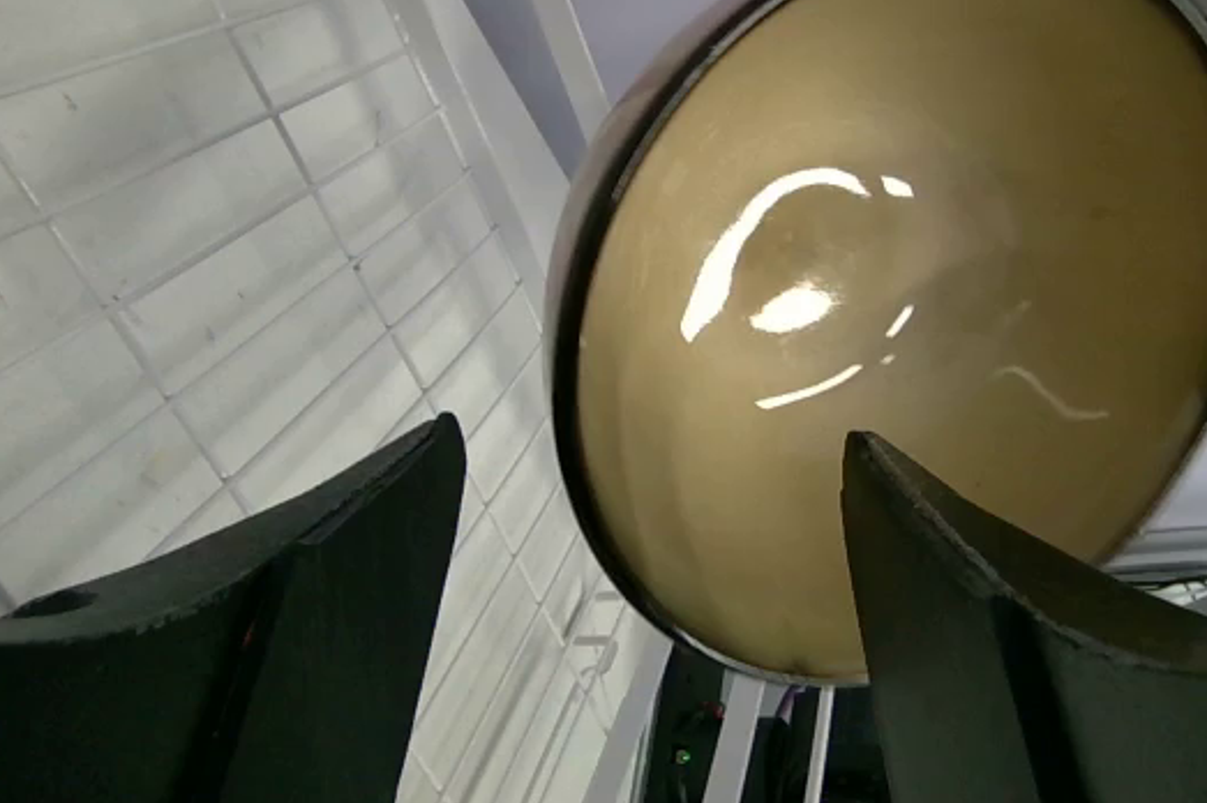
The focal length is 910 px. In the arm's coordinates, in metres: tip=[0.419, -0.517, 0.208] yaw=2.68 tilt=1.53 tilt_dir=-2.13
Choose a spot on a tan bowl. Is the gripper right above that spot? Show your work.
Tan bowl: at (928, 199)
Spot straight below the gripper: (650, 445)
Gap right in the picture ≈ 0.010 m
Gap up in the picture ≈ 0.044 m
Picture right, in the arm's axes = (cos(yaw), sin(yaw)) = (cos(2.68), sin(2.68)) = (-0.895, 0.445)
Picture up, in the arm's axes = (-sin(yaw), cos(yaw)) = (-0.445, -0.895)
Move = gap right * picture right + gap up * picture up = 0.010 * (-0.895, 0.445) + 0.044 * (-0.445, -0.895) = (-0.029, -0.035) m
New position = tip + move = (0.419, -0.517) + (-0.029, -0.035) = (0.390, -0.552) m
Distance to move = sqrt((-0.029)^2 + (-0.035)^2) = 0.045 m
Lined up (within 0.02 m)? 0.045 >= 0.02, so no
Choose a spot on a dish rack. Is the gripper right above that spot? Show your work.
Dish rack: at (241, 229)
Spot straight below the gripper: (650, 445)
Gap right in the picture ≈ 0.030 m, after correcting for the viewing angle (in raw pixels, the point is left of the landing spot)
Gap up in the picture ≈ 0.130 m
Picture right, in the arm's axes = (cos(yaw), sin(yaw)) = (cos(2.68), sin(2.68)) = (-0.895, 0.445)
Picture up, in the arm's axes = (-sin(yaw), cos(yaw)) = (-0.445, -0.895)
Move = gap right * picture right + gap up * picture up = 0.030 * (-0.895, 0.445) + 0.130 * (-0.445, -0.895) = (-0.085, -0.103) m
New position = tip + move = (0.419, -0.517) + (-0.085, -0.103) = (0.334, -0.620) m
Distance to move = sqrt((-0.085)^2 + (-0.103)^2) = 0.134 m
Lined up (within 0.02 m)? 0.134 >= 0.02, so no
